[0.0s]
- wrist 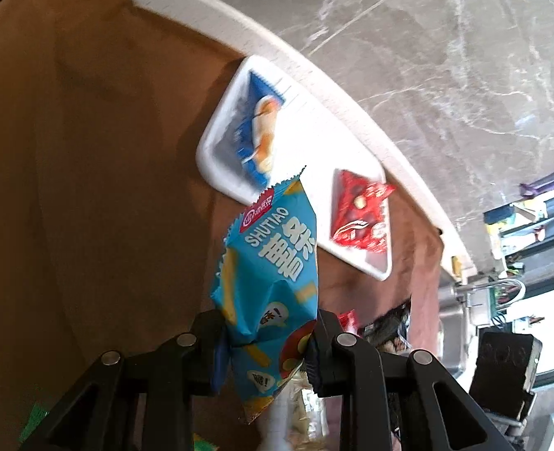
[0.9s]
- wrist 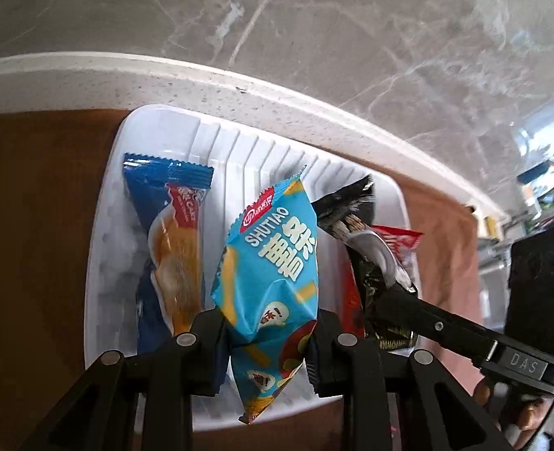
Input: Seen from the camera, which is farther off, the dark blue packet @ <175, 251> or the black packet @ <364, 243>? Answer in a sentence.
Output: My answer is the black packet.
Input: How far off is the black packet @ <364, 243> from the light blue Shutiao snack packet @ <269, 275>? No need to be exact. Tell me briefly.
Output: approx 81 mm
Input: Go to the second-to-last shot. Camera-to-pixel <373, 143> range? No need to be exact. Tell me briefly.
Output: Maybe 375 mm.
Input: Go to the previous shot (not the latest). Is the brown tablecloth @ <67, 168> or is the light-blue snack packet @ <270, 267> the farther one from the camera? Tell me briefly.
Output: Looks like the brown tablecloth.
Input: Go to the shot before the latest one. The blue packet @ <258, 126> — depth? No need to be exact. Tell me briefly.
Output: Somewhere near 208 mm.
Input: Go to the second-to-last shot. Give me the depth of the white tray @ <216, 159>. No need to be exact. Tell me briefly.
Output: 177 mm or so.
